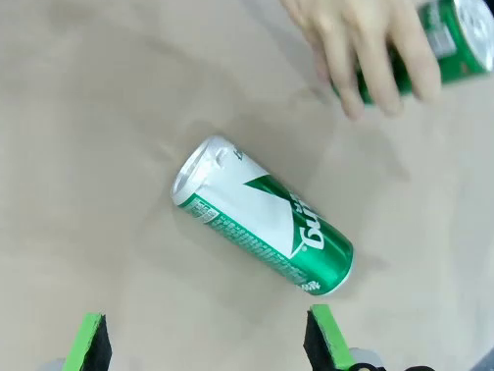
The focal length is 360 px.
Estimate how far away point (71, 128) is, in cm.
21.8
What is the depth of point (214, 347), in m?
0.262
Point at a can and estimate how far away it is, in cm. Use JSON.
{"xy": [222, 186], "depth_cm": 20.6}
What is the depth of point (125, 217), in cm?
23.4
